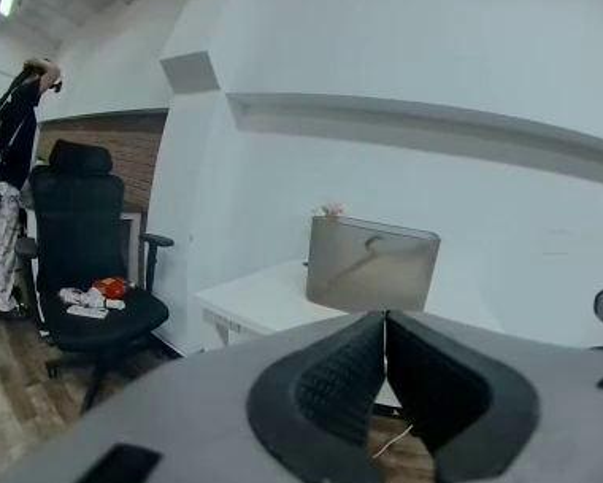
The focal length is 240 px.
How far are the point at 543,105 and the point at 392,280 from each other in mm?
891

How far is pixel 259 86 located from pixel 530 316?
166.4 cm

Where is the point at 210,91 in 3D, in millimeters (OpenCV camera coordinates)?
(-517, -733, 1113)

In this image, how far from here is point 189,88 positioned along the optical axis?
1.165 meters

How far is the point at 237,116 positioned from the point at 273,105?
21.7 cm

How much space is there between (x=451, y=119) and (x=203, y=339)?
120.0cm

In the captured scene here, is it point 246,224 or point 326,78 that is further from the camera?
point 246,224

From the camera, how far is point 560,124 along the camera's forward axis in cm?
47.2

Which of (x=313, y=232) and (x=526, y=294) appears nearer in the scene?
(x=313, y=232)

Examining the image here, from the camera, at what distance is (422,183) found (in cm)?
88.8

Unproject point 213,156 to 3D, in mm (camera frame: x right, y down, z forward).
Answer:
(-458, -404, 1184)

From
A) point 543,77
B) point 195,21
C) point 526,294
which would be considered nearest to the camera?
point 543,77

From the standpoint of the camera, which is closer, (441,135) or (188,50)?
(441,135)

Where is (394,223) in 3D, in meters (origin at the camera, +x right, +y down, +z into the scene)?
(0.389, -0.070, 0.965)

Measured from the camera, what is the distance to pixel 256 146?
1.230 meters

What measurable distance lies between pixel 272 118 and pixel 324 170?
1.384ft

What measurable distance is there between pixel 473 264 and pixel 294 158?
37.95 inches

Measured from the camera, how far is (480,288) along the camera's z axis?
0.844m

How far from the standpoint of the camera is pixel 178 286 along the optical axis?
1287 millimetres

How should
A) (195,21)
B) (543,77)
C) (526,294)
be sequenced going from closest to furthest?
(543,77), (526,294), (195,21)

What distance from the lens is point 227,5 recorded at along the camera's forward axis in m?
0.880

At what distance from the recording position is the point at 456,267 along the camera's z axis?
2.875ft

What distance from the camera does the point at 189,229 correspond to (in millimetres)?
1207
